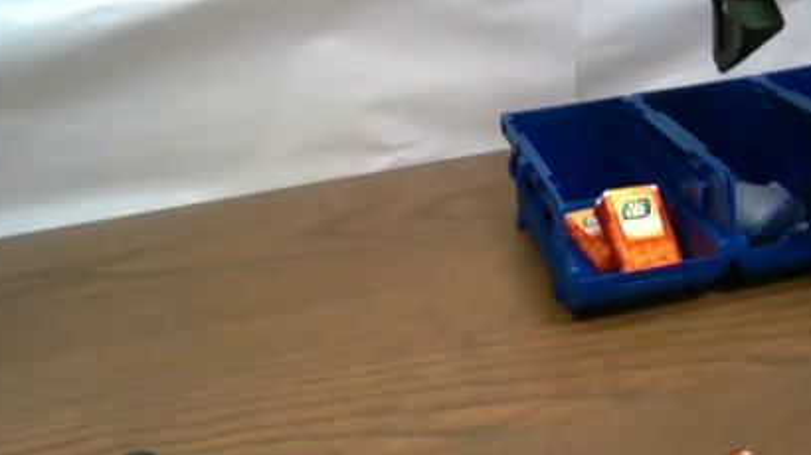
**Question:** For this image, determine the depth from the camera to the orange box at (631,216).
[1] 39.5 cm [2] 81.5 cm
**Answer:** 1

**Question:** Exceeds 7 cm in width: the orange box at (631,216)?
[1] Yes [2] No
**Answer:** 2

